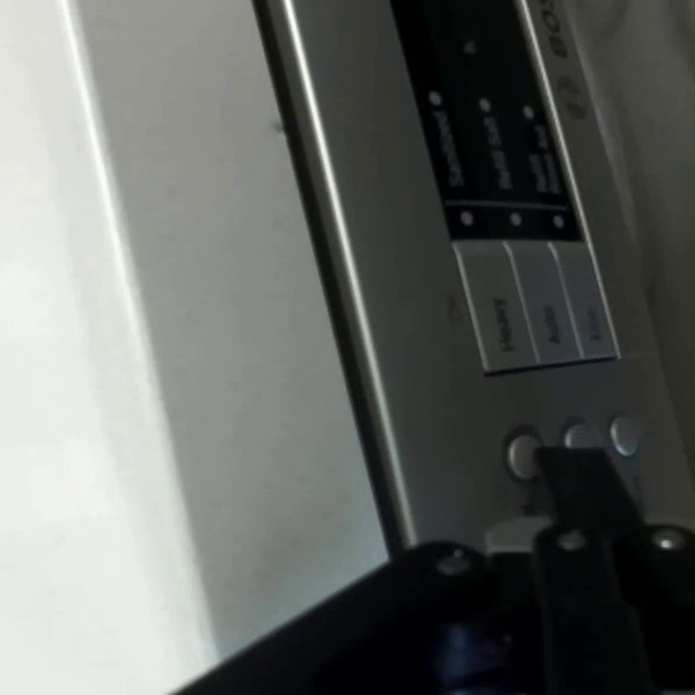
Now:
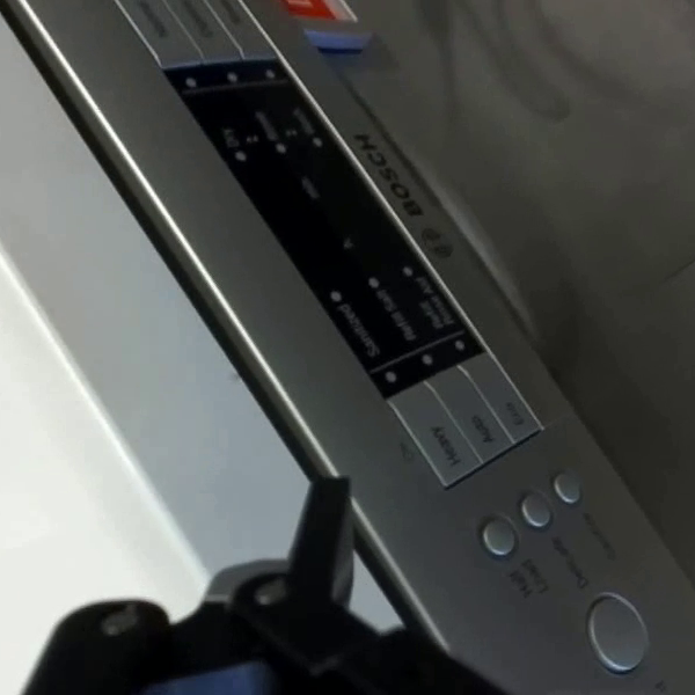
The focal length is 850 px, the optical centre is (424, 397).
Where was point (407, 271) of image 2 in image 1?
[527, 112]
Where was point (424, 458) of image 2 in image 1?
[472, 328]
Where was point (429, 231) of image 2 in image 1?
[567, 80]
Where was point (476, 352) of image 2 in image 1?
[573, 238]
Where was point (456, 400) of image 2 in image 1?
[533, 279]
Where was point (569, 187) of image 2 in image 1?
[681, 184]
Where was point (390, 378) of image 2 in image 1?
[466, 219]
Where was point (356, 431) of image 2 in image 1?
[402, 260]
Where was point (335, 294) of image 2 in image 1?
[434, 96]
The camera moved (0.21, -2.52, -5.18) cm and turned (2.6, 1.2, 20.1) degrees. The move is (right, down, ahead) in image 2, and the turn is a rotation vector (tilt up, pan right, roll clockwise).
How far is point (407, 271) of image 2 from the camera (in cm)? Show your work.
Match in image 1: (527, 112)
Lens distortion: small
Without the rotation = (527, 112) rotated by (-2.6, -1.2, -20.1) degrees = (412, 139)
Disparity in y = 139 − 271 = -132 px
Pixels from centre = 139 − 397 = -258 px
Depth = (focal length × move down − pixels from centre × move ahead) ÷ disparity = (850 × (-2.52) − (-258) × (-5.18)) ÷ (-132) = (-2142 − 1336.44) ÷ (-132) = -3478.44 ÷ (-132) = 26.4 cm
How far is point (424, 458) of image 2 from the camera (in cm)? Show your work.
Match in image 1: (472, 328)
Lens distortion: small
Without the rotation = (472, 328) rotated by (-2.6, -1.2, -20.1) degrees = (435, 357)
Disparity in y = 357 − 458 = -101 px
Pixels from centre = 357 − 397 = -40 px
Depth = (focal length × move down − pixels from centre × move ahead) ÷ disparity = (850 × (-2.52) − (-40) × (-5.18)) ÷ (-101) = (-2142 − 207.2) ÷ (-101) = -2349.2 ÷ (-101) = 23.3 cm
